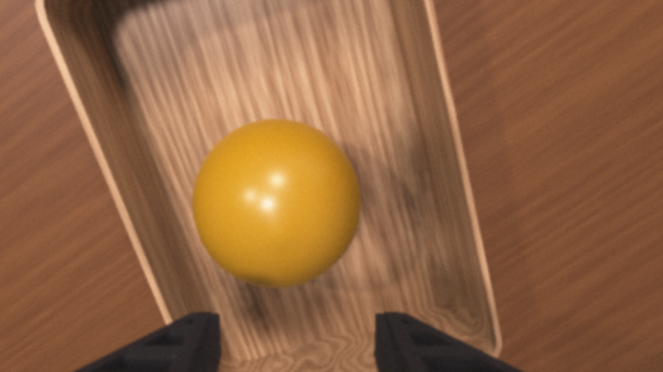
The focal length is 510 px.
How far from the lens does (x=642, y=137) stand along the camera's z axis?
10.15 inches

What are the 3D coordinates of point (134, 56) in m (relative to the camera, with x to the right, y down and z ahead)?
(-0.084, -0.055, 0.211)

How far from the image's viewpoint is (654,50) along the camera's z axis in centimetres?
24.4

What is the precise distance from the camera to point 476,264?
0.697 ft

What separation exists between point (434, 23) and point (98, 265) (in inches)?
7.37

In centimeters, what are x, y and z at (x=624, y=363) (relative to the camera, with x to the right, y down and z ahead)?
(15.8, 9.6, 30.0)

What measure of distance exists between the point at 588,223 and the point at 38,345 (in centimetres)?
28.2

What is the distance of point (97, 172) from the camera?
228mm

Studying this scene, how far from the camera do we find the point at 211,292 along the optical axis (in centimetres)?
25.1

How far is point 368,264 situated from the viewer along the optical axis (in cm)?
25.7

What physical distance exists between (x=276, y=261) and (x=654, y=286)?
21.7cm

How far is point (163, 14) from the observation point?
0.207 metres

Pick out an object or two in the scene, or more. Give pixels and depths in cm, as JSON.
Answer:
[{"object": "ball", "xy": [276, 204], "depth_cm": 17.2}, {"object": "bin", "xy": [299, 48], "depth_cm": 21.9}]

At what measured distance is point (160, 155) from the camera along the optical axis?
226 millimetres
